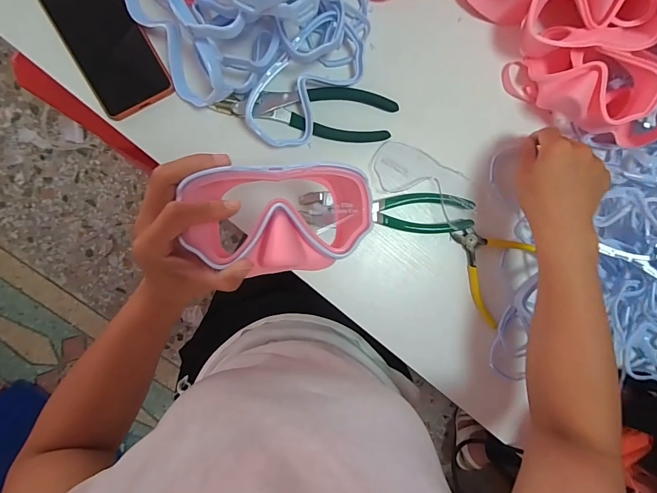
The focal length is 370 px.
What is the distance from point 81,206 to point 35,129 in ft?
0.86

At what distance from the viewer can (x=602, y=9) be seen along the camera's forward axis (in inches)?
14.87

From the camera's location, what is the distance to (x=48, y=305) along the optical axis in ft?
3.84

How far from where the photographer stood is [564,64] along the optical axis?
42.1cm

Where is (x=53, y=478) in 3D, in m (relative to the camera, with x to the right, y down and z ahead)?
(-0.234, 0.197, 0.324)

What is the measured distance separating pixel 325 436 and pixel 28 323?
1.29m

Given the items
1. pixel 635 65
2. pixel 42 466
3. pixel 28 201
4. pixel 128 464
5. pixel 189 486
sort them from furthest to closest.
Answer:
pixel 28 201 → pixel 635 65 → pixel 42 466 → pixel 128 464 → pixel 189 486

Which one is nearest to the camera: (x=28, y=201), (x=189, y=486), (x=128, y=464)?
(x=189, y=486)

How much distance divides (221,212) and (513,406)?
1.380ft

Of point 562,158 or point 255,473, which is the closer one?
point 255,473

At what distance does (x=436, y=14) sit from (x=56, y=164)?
1.17m

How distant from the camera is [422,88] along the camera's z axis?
0.48 metres

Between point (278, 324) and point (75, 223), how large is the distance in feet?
3.20

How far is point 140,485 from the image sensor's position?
236 millimetres

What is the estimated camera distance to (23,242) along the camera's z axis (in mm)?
1156

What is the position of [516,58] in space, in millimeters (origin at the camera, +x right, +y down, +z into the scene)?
(223, -223, 434)

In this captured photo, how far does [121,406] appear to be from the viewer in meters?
0.35

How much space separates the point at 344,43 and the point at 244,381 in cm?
36.6

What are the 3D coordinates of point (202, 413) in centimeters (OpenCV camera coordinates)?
(-9.3, 12.4, 28.1)

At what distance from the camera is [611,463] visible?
11.99 inches

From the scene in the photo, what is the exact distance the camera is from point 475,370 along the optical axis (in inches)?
18.23

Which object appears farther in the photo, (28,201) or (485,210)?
(28,201)

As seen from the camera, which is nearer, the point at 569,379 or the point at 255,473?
the point at 255,473
